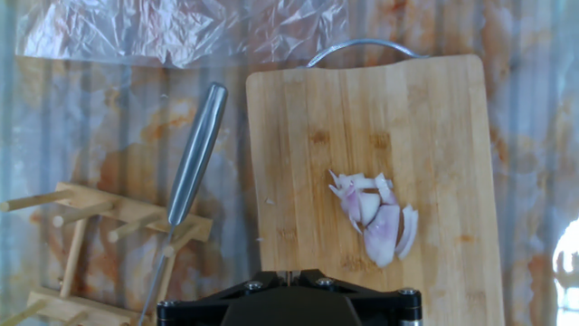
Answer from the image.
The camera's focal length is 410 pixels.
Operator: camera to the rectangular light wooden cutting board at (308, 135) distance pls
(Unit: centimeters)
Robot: That's 40.5 centimeters.
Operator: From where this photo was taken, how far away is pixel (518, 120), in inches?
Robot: Looks like 16.6 inches.
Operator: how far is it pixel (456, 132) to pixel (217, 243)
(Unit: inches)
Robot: The distance is about 10.5 inches.
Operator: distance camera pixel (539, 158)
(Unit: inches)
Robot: 16.7 inches, roughly.
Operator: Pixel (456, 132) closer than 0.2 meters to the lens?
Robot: no
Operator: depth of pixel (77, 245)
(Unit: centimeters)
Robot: The camera is 41.8 centimeters from pixel (77, 245).
